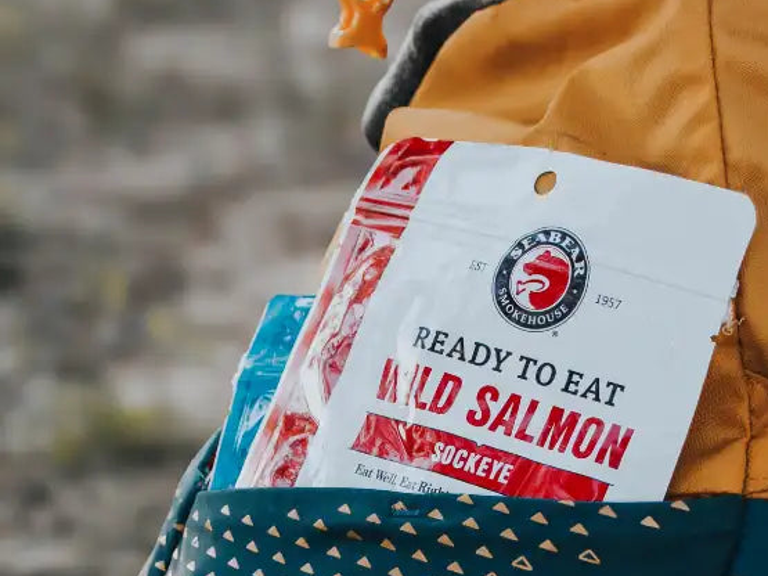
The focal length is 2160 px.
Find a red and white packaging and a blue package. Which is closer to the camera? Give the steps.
Red and white packaging: pixel (508, 330), depth ≈ 70.3 cm
Blue package: pixel (258, 382), depth ≈ 80.7 cm
Compare the depths: 70.3 < 80.7
Answer: red and white packaging
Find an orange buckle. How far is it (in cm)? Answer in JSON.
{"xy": [364, 0], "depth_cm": 87.0}
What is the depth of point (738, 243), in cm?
68.6
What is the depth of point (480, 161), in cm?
73.5
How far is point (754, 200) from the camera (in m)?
0.691
